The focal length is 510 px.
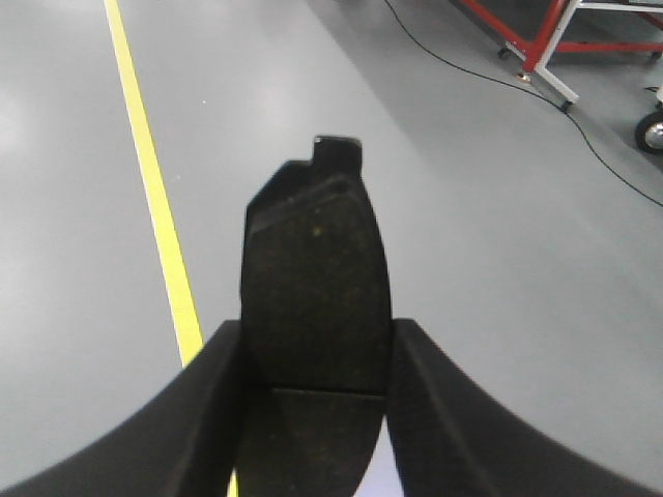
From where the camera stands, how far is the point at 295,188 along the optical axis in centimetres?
11.5

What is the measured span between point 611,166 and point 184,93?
1815mm

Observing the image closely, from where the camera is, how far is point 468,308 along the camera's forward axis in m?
1.491

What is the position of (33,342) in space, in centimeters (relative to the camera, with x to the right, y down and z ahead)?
(-64.8, 26.3, 117.3)

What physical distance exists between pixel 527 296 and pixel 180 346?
1033 millimetres

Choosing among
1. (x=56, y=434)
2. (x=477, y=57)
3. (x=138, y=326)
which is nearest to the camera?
(x=56, y=434)

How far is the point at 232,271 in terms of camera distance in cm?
140.7

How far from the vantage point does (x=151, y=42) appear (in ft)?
7.291

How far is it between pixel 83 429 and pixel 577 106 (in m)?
2.528

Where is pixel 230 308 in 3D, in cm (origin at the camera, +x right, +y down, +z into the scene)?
(-22.9, 21.2, 132.8)

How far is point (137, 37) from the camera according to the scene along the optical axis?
222.9 cm

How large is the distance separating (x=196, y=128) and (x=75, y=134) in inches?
15.55

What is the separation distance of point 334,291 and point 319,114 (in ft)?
6.607

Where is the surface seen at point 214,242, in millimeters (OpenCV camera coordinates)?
(-300, 47, 1479)

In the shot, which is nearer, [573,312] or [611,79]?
[573,312]

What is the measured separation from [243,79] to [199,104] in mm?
285

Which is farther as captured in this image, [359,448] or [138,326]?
[138,326]

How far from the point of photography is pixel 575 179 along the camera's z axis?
209.5 cm

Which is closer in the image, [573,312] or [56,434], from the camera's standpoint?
[56,434]

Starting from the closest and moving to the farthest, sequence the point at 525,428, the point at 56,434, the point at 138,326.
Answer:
the point at 525,428, the point at 56,434, the point at 138,326

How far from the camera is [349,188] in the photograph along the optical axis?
0.364ft

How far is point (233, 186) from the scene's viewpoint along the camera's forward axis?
1664mm

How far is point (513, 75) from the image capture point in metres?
2.675
